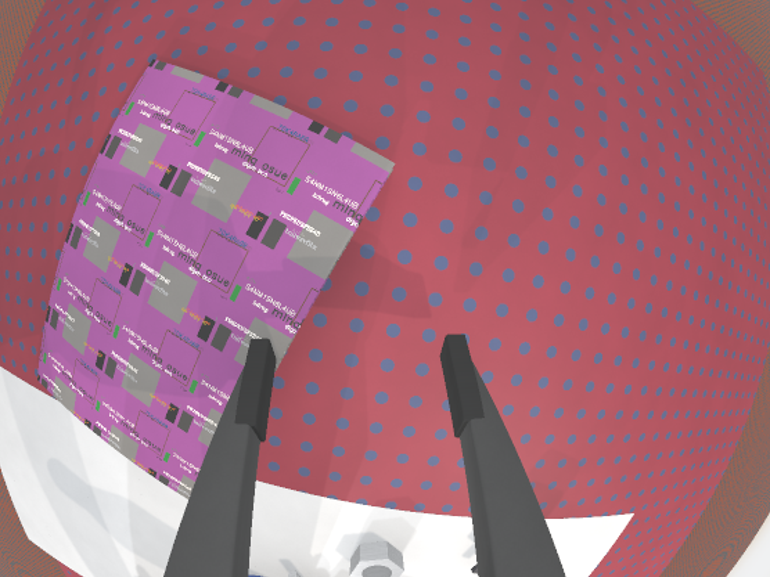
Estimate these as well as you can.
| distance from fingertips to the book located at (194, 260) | 9.0 centimetres |
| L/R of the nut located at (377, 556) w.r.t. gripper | Right |
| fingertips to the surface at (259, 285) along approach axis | 2.6 centimetres |
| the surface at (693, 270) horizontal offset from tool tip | Right 24.1 centimetres |
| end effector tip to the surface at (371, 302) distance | 3.0 centimetres |
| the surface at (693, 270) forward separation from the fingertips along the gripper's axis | 3.8 centimetres |
